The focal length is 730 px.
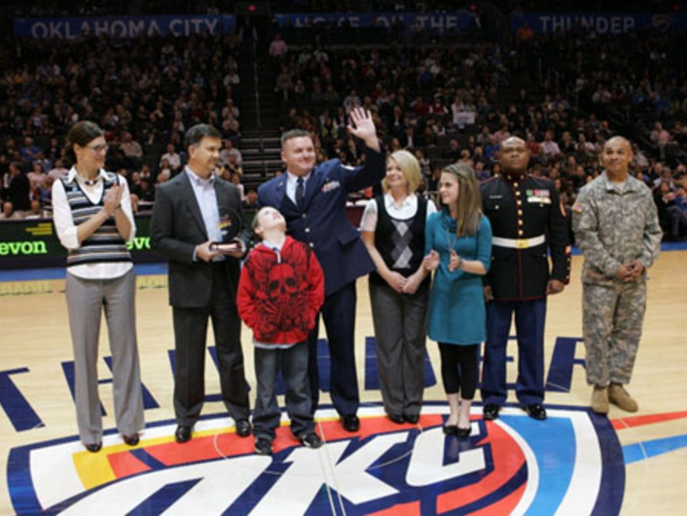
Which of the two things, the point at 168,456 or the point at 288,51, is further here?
the point at 288,51

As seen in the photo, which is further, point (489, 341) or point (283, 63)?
point (283, 63)

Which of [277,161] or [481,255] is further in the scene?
[277,161]

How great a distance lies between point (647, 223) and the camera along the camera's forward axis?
4834 mm

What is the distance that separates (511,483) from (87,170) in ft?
9.83

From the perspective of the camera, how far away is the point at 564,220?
484cm

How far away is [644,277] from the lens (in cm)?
486

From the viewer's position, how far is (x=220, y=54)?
20107 millimetres

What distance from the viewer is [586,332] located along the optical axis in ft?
16.3

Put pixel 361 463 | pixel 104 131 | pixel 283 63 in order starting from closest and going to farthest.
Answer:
pixel 361 463, pixel 104 131, pixel 283 63

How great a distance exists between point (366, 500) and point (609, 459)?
1.47m

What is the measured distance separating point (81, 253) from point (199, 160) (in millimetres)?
896

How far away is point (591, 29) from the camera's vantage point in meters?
23.8

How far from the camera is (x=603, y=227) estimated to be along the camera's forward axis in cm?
482

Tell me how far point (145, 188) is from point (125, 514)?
35.8 ft

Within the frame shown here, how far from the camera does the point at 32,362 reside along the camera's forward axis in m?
6.43

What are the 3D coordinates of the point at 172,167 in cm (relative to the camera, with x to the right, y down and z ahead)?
(-350, -185, 1489)

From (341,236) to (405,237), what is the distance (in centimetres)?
44

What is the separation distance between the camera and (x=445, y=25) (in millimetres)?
23070

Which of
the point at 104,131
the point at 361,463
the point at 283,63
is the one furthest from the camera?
the point at 283,63

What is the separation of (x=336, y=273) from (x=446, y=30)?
20.1 m

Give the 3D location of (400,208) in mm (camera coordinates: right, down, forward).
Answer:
(371, -317, 4739)

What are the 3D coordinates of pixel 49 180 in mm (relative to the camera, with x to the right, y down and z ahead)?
(-5662, -1489, 13935)
